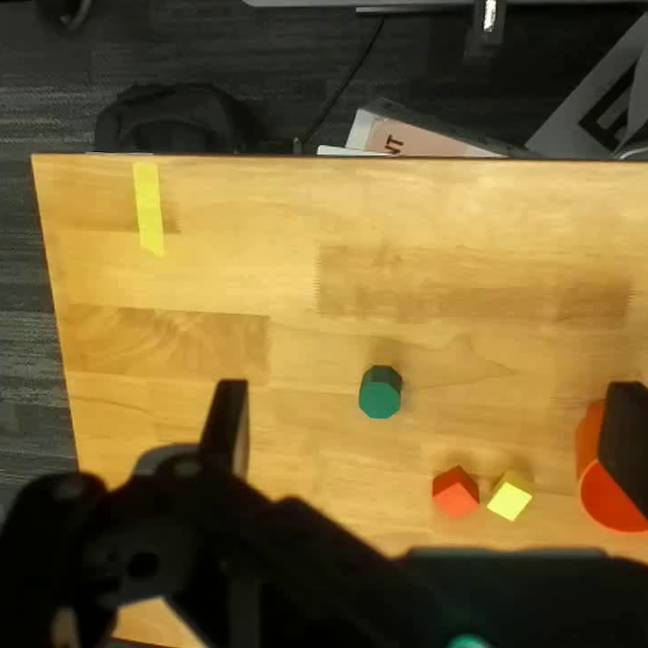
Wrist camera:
Does the red block @ (455, 491) measure narrower than 7 centimeters? Answer in JSON.
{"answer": true}
Which way should someone move the red block @ (455, 491) so it appears centred left-to-right in the photo, with the camera unchanged? Answer in JSON.
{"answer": "left"}
How must the green block @ (380, 396) translate in the camera frame (left/right, up/down, forward/back) to arrive where the red block @ (455, 491) is? Answer in cm. Positive means right and down and forward. Answer in JSON.
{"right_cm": 7.6, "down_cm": 9.4, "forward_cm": 3.4}
